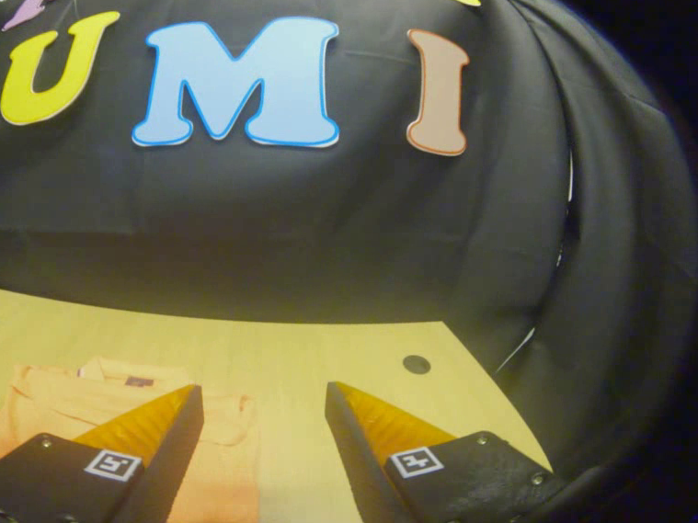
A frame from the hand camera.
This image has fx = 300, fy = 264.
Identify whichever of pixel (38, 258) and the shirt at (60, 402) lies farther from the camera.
I think pixel (38, 258).
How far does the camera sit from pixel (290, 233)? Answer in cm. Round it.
It's about 48 centimeters away.
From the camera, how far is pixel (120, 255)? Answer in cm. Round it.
Around 40 centimeters.
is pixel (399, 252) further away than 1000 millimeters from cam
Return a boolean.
false
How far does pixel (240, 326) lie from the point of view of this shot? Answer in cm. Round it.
About 49 centimeters from the camera.
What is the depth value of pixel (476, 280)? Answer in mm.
The camera is 629 millimeters from pixel (476, 280).
